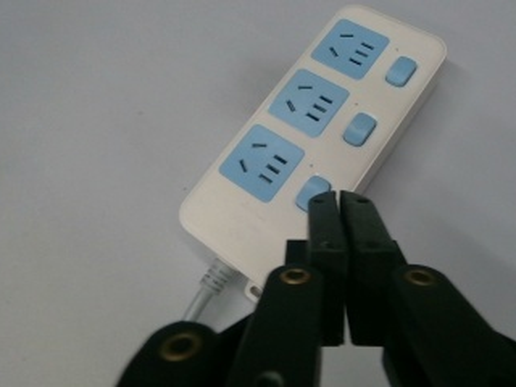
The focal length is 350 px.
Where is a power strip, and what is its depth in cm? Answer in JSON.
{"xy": [310, 149], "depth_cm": 18.0}
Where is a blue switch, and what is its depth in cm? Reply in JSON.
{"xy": [402, 70], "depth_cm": 18.8}
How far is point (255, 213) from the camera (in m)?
0.172
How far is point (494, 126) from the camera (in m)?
0.202
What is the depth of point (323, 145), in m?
0.180
